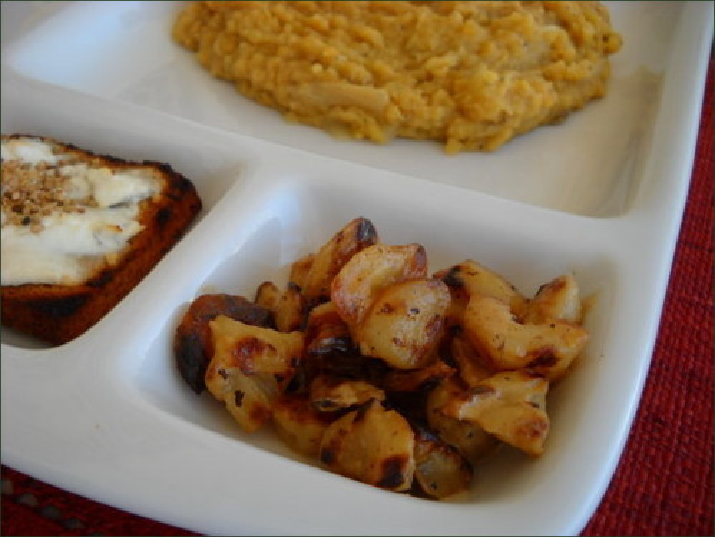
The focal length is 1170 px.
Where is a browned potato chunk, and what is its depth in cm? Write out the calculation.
Location: (522, 338)
Edges: (464, 321), (576, 355)
Size in the image = √((576 - 464)² + (355 - 321)²) = 117 px
Physical size ≈ 2.8 cm
Distance = focal length × physical size / size in the image = 1170 × 2.8 / 117 = 28.0 cm
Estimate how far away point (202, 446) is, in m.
0.262
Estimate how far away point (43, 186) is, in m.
0.337
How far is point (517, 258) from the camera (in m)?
0.333
